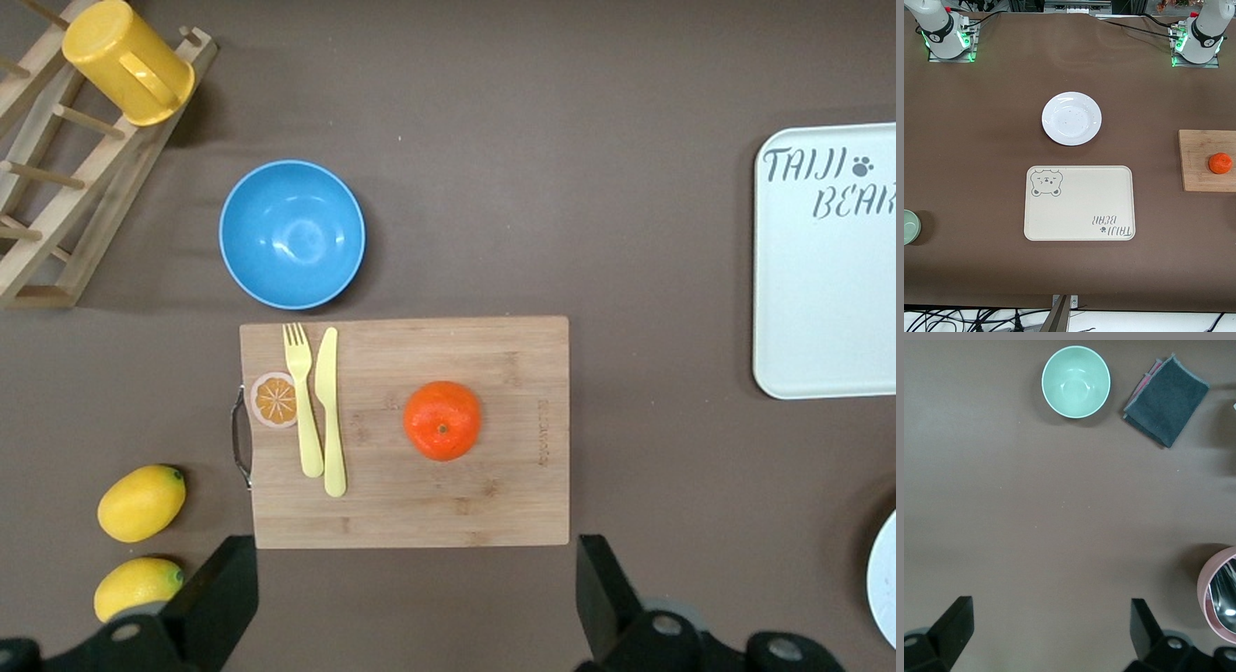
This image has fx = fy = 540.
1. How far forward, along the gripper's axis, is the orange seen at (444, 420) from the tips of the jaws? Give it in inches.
12.7
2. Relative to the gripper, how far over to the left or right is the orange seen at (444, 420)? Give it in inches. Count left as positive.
-0.1
